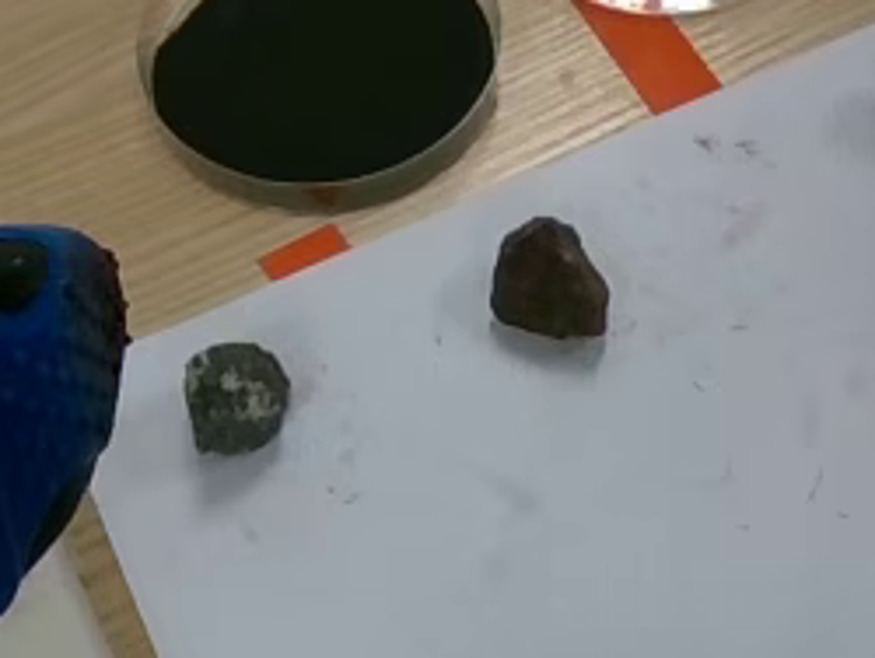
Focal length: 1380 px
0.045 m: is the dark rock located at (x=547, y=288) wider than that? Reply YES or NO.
NO
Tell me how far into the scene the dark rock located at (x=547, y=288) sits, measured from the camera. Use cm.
30.0
